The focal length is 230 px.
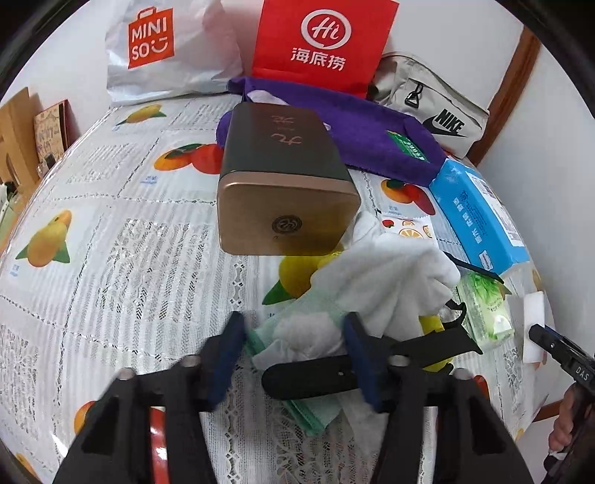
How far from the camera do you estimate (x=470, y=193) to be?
0.648 feet

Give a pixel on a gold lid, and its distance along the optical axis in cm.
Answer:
(283, 175), 11.2 cm

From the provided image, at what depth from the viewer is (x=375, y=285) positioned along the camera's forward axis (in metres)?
0.114

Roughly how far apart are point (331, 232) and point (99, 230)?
0.180 m

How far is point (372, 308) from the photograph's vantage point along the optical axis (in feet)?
0.372

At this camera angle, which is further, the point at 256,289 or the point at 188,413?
the point at 256,289

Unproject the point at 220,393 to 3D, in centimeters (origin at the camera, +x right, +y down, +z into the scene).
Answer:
(-2.6, 4.8, 6.9)

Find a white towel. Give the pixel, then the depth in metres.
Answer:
[387,283], 0.114 metres

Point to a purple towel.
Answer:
(372, 138)

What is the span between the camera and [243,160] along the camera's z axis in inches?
4.48

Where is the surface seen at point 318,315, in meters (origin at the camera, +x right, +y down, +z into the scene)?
(0.012, 0.029, 0.114)

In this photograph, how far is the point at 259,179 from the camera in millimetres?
108

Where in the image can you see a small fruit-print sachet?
[405, 225]

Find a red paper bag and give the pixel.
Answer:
[320, 41]

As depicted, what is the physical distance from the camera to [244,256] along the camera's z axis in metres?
0.153

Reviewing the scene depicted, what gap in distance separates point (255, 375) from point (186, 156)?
206 mm

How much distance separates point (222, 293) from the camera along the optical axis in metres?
0.134

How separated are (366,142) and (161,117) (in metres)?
0.274

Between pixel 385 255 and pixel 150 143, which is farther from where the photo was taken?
pixel 150 143

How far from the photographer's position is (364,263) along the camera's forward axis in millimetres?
115

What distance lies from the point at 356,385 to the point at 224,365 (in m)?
0.061

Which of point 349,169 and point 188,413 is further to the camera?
point 349,169

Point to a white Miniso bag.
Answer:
(160,48)
